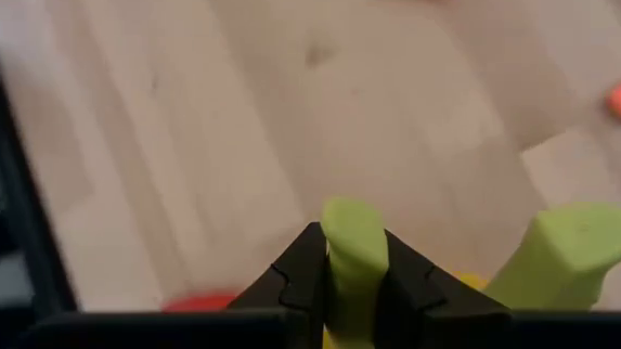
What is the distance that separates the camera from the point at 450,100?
0.751ft

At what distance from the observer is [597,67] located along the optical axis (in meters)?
0.216

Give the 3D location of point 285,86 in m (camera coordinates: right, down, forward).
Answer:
(-0.018, -0.062, 0.248)

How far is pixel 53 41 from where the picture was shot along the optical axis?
0.286 metres

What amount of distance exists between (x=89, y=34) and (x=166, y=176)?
0.136m

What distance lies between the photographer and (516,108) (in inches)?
8.73

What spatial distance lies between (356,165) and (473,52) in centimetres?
10.6

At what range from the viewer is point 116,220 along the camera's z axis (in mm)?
260

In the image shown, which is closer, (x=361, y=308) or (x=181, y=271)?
(x=361, y=308)

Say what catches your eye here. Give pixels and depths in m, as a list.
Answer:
- pliers (353, 233): 0.081 m

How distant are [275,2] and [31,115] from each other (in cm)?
21.5

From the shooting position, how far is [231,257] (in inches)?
9.55

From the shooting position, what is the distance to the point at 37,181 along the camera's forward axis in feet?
0.902

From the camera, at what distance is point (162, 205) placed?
0.837 feet

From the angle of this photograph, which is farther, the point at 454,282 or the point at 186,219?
the point at 186,219

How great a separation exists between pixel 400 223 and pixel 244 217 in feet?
0.345

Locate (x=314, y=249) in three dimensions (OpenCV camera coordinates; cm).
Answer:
(0.1, 1.8, 8.4)

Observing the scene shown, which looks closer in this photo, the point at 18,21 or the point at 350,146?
the point at 350,146
